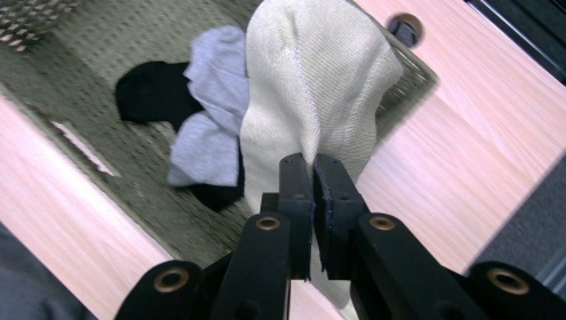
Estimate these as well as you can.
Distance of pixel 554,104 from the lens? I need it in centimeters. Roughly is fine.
36 cm
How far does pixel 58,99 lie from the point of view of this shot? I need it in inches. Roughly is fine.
13 in
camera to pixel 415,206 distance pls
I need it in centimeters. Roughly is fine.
35 cm
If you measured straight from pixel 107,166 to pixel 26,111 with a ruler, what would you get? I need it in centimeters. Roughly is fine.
8 cm
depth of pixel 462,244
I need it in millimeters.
347 mm
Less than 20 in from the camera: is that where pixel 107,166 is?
yep
